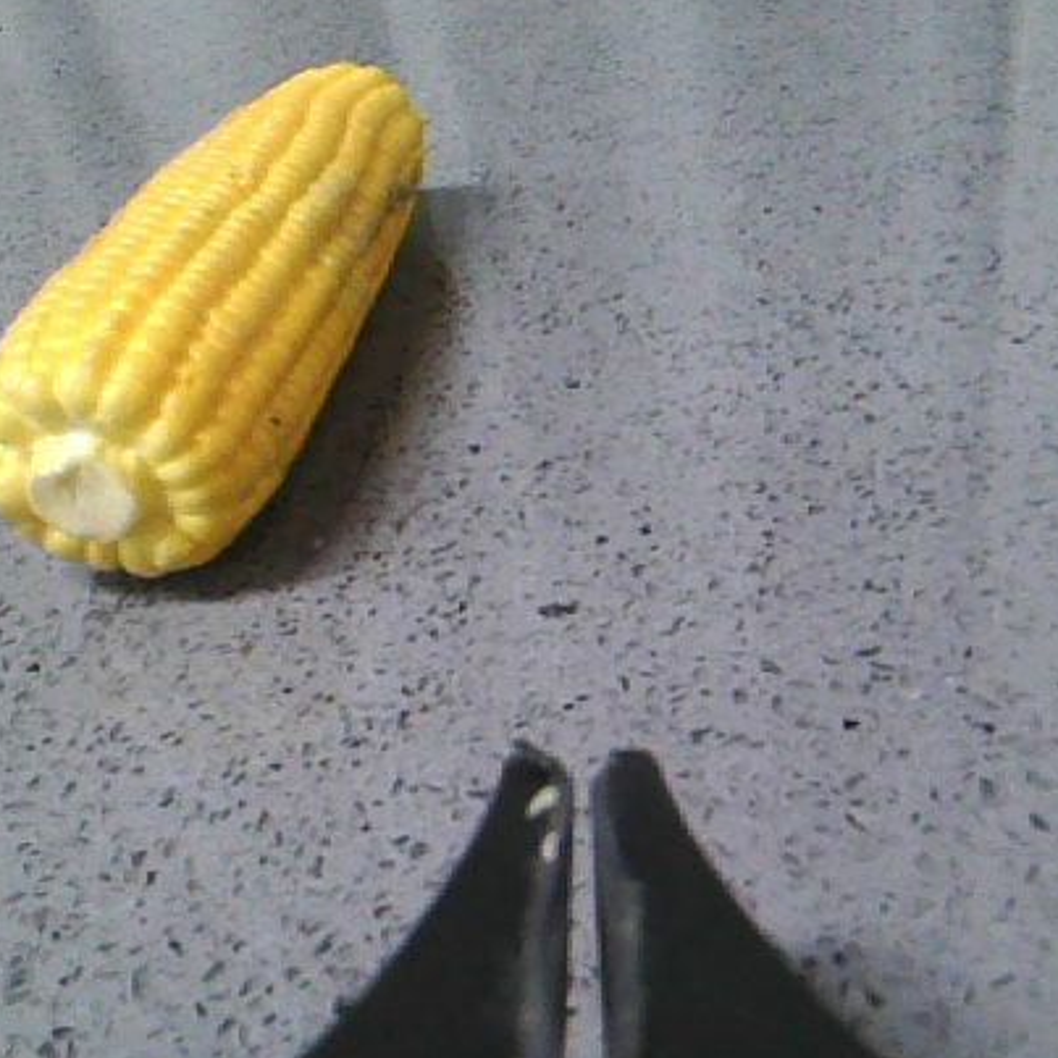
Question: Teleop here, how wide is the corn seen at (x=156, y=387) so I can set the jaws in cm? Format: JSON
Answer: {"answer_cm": 4.8}

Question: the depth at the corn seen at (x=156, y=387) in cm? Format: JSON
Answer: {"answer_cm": 19.8}

